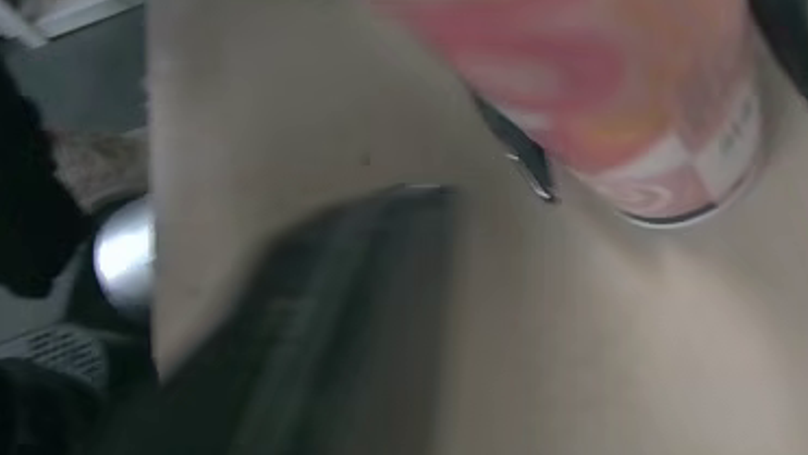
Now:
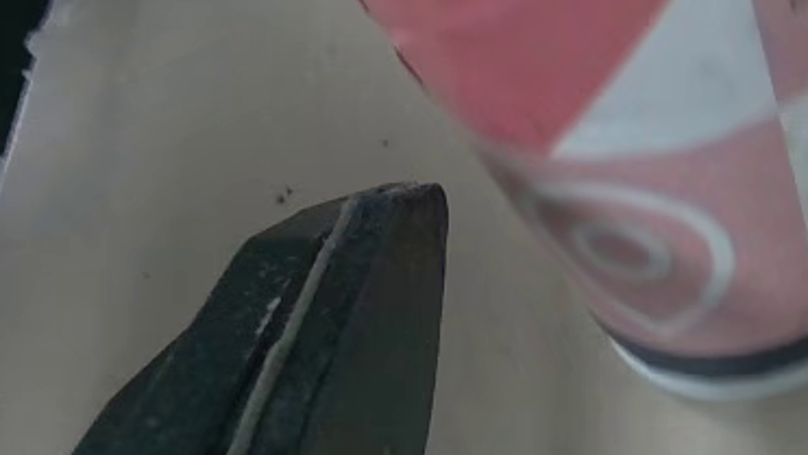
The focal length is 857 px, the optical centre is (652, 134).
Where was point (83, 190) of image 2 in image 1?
[206, 179]
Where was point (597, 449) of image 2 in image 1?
[584, 271]
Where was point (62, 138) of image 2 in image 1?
[175, 148]
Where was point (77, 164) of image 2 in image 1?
[194, 164]
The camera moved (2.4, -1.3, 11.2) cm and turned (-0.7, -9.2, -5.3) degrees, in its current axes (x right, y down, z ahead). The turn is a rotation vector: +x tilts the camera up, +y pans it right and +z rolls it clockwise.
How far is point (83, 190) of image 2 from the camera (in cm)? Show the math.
Same point in image 1: (206, 179)
Lens distortion: small
Without the rotation = (206, 179) rotated by (0.7, 9.2, 5.3) degrees = (367, 133)
Shift in x = 367 - 83 = 284 px
Pixels from centre = 367 - 652 = -285 px
Depth = (focal length * move right - pixels from centre * move ahead) / shift = (857 * 2.4 - (-285) * 11.2) / 284 = (2056.8 - (-3192)) / 284 = 5248.8 / 284 = 18.5 cm
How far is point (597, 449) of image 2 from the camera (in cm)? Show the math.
Same point in image 1: (584, 271)
Lens distortion: small
Without the rotation = (584, 271) rotated by (0.7, 9.2, 5.3) degrees = (710, 260)
Shift in y = 260 - 449 = -189 px
Pixels from centre = 260 - 134 = 126 px
Depth = (focal length * move down - pixels from centre * move ahead) / shift = (857 * (-1.3) - 126 * 11.2) / (-189) = (-1114.1 - 1411.2) / (-189) = -2525.3 / (-189) = 13.4 cm
